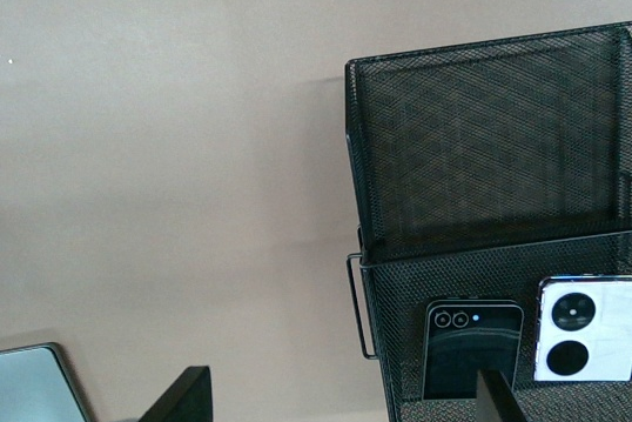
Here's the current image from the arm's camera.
* **the lilac phone at (589, 328) lateral side:** right
* **lateral correction for the squarish black phone at (470, 349):** right
* **axial distance tip to the lilac phone at (589, 328):** 16.8cm
* **gripper advance to level with the squarish black phone at (470, 349):** 17.0cm
